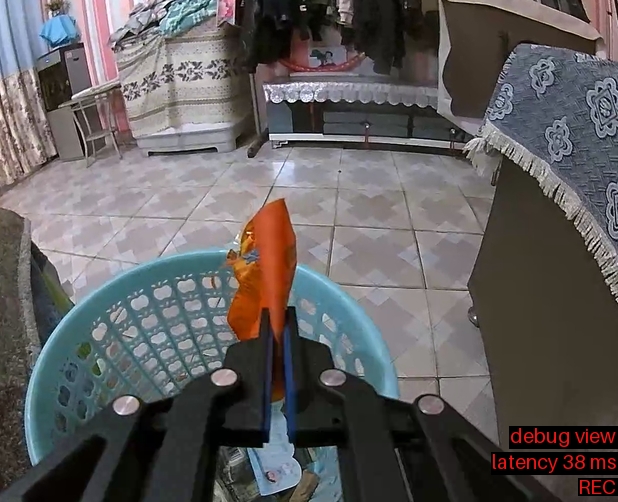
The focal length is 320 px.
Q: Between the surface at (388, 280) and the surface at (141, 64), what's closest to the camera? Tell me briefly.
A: The surface at (388, 280), by the look of it.
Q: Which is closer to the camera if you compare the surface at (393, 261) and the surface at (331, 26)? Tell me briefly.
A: The surface at (393, 261) is in front.
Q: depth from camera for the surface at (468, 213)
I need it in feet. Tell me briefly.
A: Around 4.1 feet.
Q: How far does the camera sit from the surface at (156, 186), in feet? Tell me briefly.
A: Roughly 5.0 feet from the viewpoint.
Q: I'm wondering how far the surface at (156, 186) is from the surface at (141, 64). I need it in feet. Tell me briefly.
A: It comes to 2.7 feet.
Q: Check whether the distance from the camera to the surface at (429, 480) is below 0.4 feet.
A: Yes.
